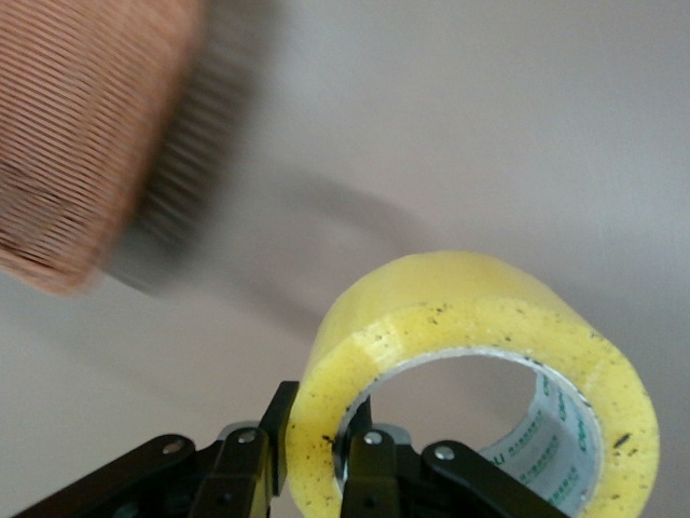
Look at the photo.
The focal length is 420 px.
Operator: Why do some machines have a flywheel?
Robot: A flywheel stores rotational energy and helps keep the machine's speed steady.
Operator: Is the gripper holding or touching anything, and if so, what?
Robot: A roll of yellowish tape
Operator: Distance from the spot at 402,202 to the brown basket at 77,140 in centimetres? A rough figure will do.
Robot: About 24 centimeters
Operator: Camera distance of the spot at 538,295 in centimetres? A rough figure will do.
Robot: About 12 centimeters
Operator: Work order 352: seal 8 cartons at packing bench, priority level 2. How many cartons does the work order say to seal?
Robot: 8 cartons
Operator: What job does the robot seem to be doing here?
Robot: Picking up or moving a roll of tape
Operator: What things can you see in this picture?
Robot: A tape roll, a woven brown basket and a black gripper
